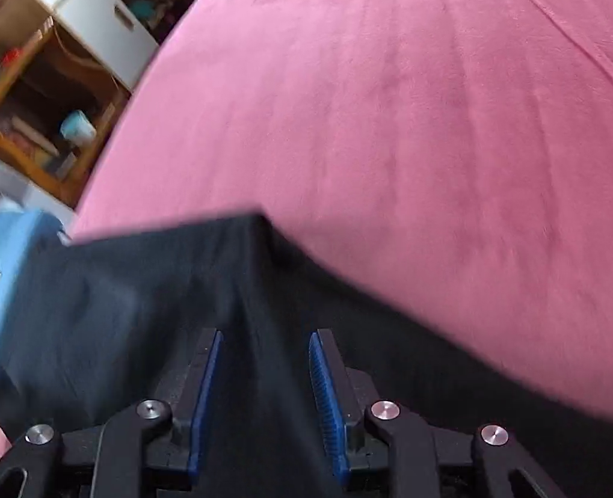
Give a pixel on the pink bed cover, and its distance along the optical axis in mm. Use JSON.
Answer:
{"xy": [476, 74], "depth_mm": 238}

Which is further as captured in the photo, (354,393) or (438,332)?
(438,332)

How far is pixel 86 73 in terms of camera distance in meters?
1.05

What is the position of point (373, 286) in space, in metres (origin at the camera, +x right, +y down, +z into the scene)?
(0.037, 0.021, 0.203)

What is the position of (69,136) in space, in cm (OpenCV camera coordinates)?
(-79.7, -38.5, 102.9)

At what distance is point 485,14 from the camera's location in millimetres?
260

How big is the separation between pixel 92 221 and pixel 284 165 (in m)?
0.23

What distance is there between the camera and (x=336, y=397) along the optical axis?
87mm

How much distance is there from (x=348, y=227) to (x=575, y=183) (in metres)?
0.15

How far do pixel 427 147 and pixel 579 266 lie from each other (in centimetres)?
12.3

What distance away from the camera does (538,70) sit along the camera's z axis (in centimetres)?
21.9

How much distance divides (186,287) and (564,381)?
233 millimetres

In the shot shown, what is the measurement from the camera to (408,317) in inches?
7.36

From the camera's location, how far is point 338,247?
0.731 feet

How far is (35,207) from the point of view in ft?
2.32

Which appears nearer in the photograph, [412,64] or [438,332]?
[438,332]

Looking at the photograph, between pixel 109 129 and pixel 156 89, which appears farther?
pixel 109 129

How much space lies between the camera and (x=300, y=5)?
370 millimetres
